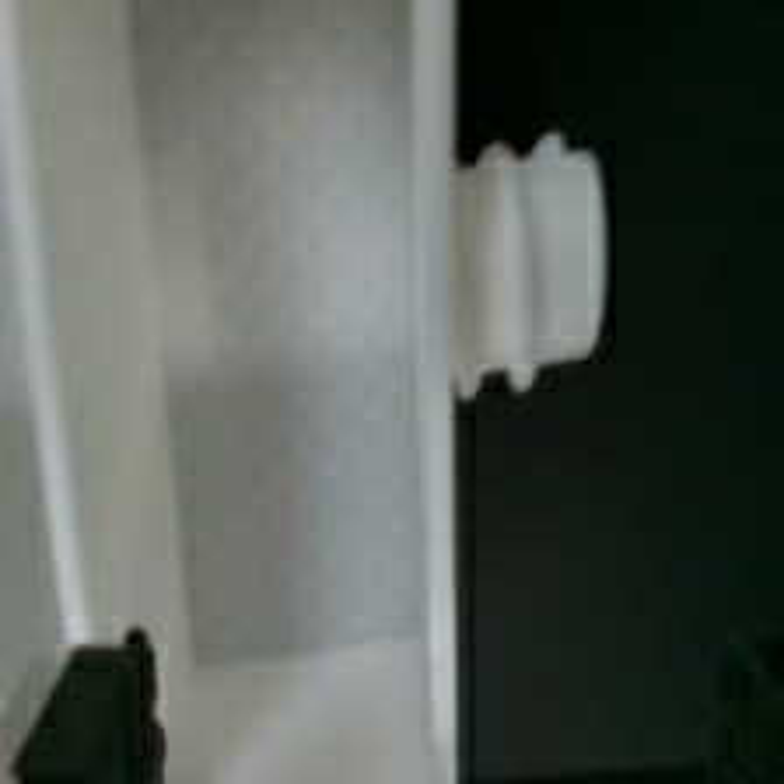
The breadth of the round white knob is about 2.7 cm.
